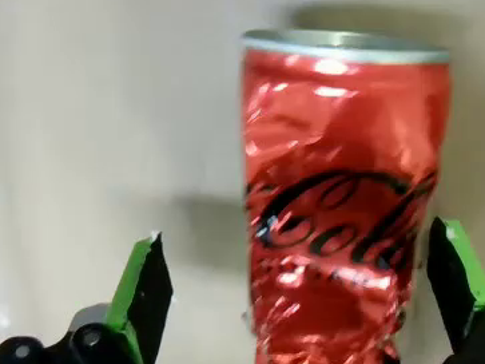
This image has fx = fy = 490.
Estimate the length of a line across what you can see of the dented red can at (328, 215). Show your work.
True size ≈ 4.2 cm
Endpoints: (247, 215), (423, 217)
Size in the image = √((423 - 247)² + (217 - 215)²) = 176 px
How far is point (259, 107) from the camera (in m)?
0.105
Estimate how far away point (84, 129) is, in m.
0.169
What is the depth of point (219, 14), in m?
0.146
